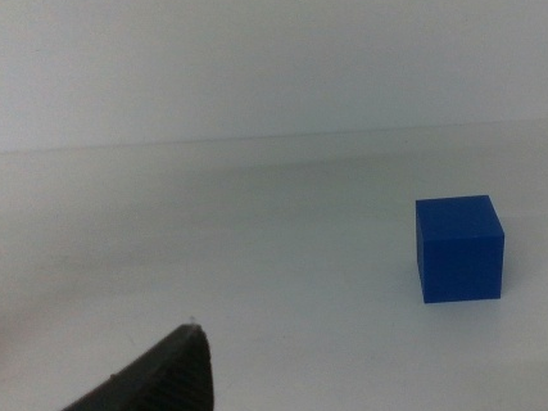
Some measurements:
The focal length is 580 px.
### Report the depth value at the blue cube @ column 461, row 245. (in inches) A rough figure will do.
14 in

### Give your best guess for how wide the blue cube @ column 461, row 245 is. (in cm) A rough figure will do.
5 cm

